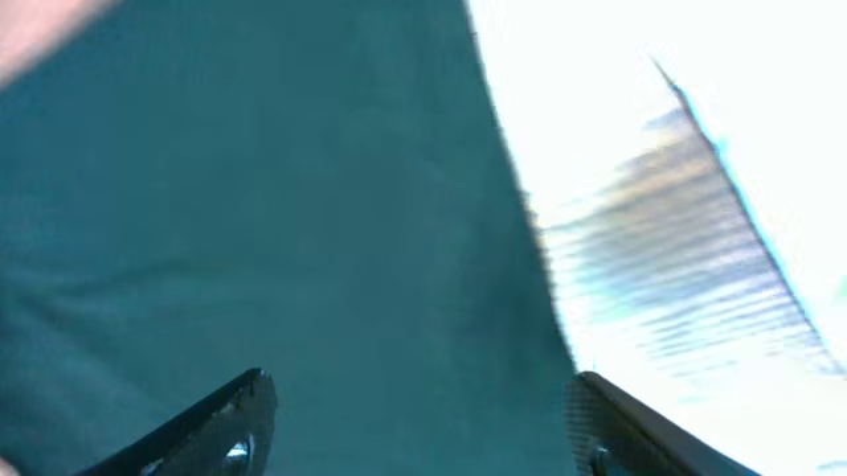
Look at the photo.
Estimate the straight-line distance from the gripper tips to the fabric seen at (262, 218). 7.6 in
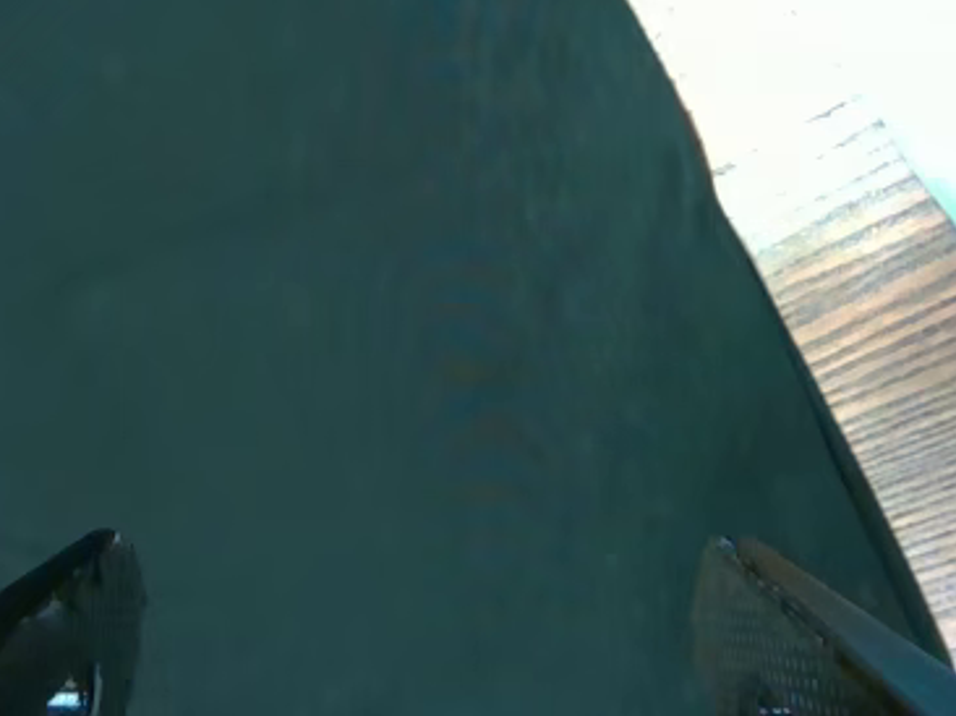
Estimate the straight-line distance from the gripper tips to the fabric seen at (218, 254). 9.7 in
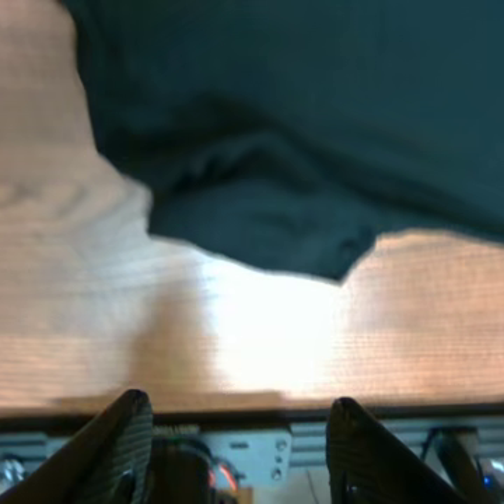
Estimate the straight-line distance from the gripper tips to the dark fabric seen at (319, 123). 8.8 in
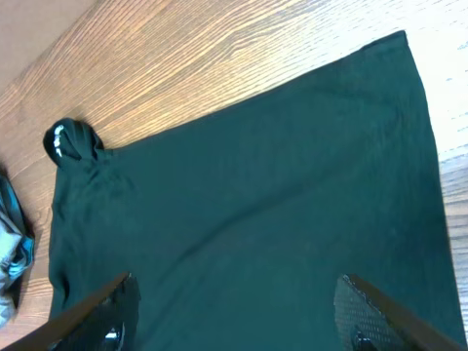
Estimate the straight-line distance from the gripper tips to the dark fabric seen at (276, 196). 9.6 in
